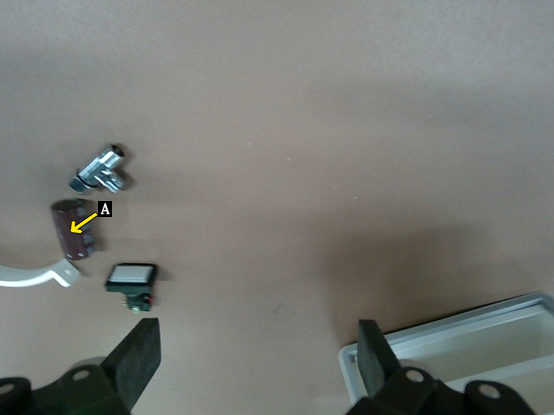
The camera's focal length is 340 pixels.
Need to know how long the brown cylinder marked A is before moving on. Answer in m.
0.065 meters
